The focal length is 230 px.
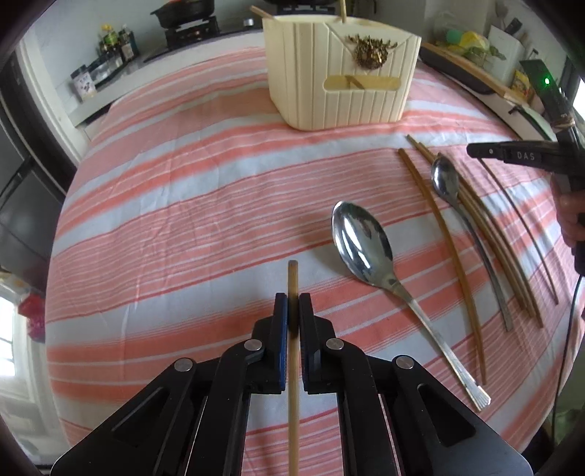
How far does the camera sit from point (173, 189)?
191 millimetres

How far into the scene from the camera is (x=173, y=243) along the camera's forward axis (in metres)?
0.165

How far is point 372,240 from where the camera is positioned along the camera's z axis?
14.2 centimetres

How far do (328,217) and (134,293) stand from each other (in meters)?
0.166

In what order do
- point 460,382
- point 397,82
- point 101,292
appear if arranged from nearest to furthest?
1. point 460,382
2. point 101,292
3. point 397,82

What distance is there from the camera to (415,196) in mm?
180

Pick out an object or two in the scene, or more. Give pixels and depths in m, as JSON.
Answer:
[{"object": "smaller spoon", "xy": [444, 179], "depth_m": 0.174}, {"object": "wooden chopstick", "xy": [292, 273], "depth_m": 0.133}, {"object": "cream ribbed utensil holder", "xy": [339, 69], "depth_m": 0.166}, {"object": "large spoon", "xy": [361, 245], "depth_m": 0.141}]

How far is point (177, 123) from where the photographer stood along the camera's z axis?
0.825 feet

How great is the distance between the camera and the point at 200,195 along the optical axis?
186 mm

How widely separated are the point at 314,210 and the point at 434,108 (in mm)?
304

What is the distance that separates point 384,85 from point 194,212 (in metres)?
0.236

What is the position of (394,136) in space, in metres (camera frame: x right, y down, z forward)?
(0.121, -0.124, 0.223)

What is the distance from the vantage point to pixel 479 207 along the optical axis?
173 millimetres

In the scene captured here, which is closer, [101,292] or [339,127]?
[101,292]

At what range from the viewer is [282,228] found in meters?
0.168

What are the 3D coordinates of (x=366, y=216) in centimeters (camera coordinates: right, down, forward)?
(5.2, -1.8, 14.7)

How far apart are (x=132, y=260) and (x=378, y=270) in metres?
0.194
